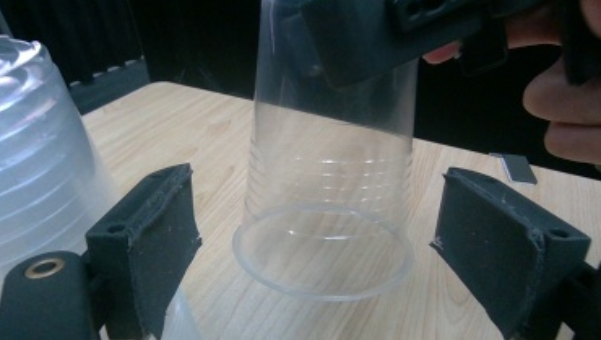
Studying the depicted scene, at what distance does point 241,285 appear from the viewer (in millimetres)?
243

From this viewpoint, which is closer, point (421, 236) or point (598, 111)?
point (598, 111)

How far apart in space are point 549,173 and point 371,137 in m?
0.327

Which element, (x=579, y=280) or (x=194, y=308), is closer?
(x=579, y=280)

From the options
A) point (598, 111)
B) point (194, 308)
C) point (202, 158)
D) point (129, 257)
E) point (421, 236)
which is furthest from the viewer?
point (202, 158)

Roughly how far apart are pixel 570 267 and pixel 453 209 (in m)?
0.030

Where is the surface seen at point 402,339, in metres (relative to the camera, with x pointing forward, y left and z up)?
(0.213, -0.061, -0.102)

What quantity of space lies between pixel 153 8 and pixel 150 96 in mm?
1036

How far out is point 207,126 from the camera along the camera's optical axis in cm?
42.9

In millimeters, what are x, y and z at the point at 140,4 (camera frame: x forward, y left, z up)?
(1337, 617, 638)

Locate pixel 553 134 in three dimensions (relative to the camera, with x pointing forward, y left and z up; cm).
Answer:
(14.8, -10.3, 1.5)

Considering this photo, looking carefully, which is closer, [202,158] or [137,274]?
[137,274]

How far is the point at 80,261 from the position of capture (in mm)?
63

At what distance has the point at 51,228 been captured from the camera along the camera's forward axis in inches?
3.12

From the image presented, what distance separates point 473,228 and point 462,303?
0.174 meters

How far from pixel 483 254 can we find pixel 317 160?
5.0 centimetres

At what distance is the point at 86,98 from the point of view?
1959mm

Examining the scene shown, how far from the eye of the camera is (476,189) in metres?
0.088

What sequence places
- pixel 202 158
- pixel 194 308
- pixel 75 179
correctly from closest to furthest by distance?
pixel 75 179, pixel 194 308, pixel 202 158

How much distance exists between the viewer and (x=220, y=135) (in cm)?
41.0

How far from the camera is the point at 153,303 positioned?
72 millimetres

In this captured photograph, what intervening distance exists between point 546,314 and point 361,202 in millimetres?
53

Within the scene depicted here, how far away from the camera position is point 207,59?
1417 millimetres
